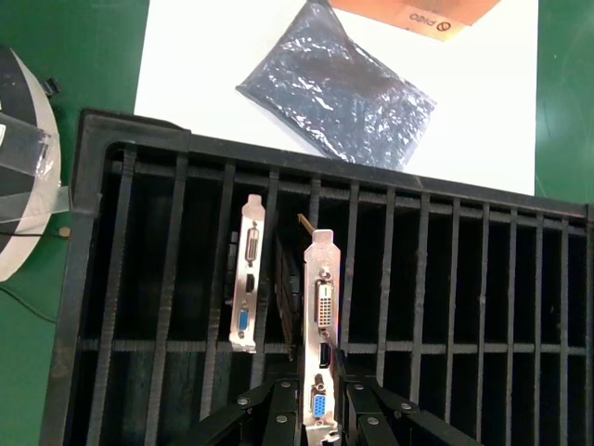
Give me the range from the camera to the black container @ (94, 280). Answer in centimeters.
27.8 centimeters.
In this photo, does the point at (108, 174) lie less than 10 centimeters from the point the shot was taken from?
no
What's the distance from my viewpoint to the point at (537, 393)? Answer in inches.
Approximately 15.5 inches.
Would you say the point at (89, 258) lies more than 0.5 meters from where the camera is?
no
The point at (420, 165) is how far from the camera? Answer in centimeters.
51.1 centimeters.
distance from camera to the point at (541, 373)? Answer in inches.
The depth is 16.3 inches.
